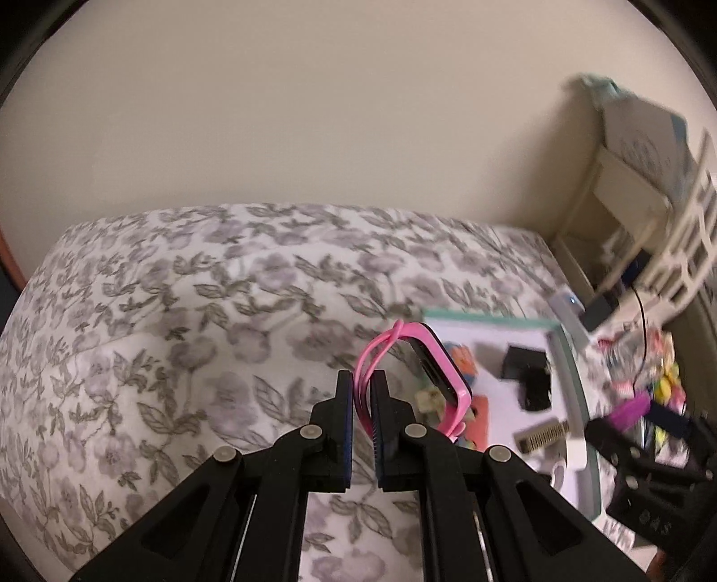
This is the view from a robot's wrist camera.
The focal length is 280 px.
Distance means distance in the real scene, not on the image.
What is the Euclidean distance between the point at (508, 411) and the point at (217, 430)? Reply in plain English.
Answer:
321mm or so.
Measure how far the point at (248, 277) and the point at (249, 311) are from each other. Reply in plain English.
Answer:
Looks like 58mm.
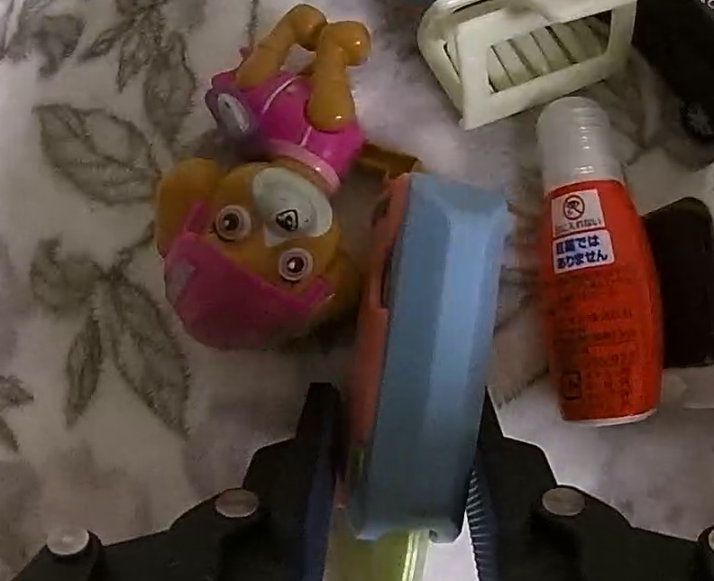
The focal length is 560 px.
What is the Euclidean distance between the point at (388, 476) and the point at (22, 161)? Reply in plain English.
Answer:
143mm or so.
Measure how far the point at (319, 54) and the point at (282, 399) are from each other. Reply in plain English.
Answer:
Looks like 80mm.
